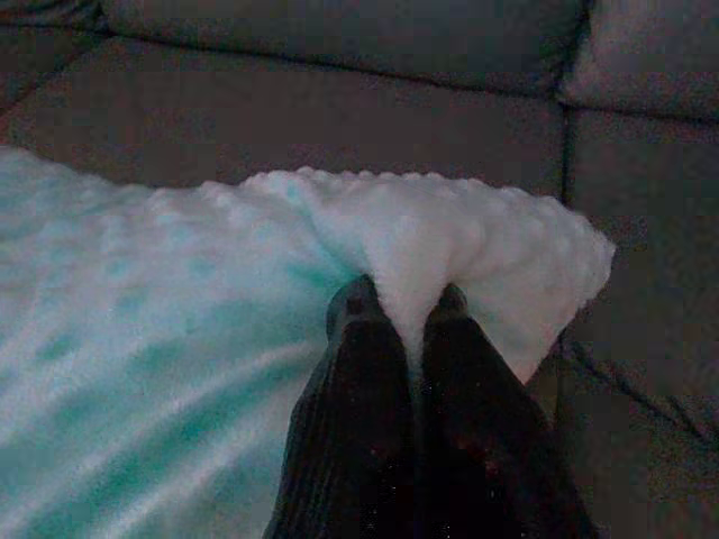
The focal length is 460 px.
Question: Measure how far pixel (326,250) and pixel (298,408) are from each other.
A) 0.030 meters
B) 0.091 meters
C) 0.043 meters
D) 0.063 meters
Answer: C

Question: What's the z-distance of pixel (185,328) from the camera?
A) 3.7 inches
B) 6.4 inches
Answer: A

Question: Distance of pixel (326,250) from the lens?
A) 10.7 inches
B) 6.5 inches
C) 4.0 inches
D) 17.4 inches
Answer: C

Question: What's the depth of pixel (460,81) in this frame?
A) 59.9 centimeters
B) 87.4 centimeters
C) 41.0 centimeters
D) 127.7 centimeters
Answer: C

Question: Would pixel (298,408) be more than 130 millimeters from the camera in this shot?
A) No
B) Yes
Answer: A

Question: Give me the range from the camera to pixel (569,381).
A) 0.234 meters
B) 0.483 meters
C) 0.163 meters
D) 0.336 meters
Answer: A

